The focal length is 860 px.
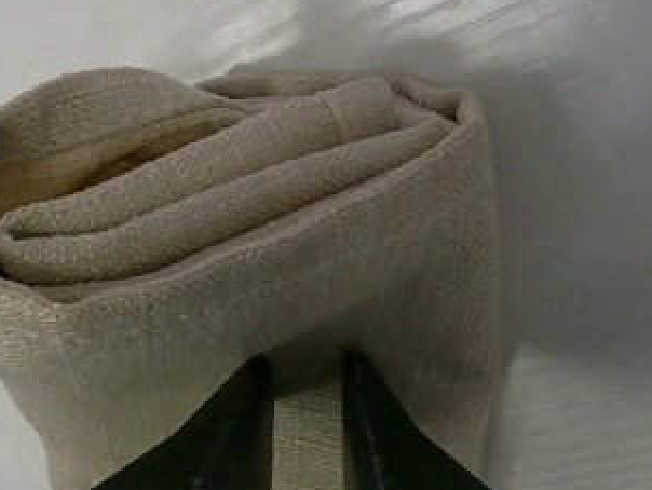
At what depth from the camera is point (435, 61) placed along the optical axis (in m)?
0.133

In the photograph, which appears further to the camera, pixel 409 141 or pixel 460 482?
pixel 409 141

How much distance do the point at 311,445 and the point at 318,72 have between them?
0.067 meters

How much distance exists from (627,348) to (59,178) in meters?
0.096

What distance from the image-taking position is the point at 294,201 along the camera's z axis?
0.133 m

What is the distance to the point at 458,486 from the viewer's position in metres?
0.088

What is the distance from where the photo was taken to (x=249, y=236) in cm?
13.3

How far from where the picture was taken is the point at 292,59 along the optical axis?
14.4 centimetres

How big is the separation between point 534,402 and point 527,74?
5.9cm

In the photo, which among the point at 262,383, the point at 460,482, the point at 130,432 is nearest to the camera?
the point at 460,482

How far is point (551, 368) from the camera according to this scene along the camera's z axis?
5.79 inches

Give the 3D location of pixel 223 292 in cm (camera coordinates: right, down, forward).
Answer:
(-1.6, 0.7, 13.3)

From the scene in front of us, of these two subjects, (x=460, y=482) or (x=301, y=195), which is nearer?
(x=460, y=482)

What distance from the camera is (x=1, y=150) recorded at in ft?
0.439

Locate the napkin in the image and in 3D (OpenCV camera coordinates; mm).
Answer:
[225, 210], at (-15, -5, 132)

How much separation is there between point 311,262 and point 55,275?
0.040m

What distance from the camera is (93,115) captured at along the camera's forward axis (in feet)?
0.438

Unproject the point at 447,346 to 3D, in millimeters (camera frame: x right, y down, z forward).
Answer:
(21, 17, 146)
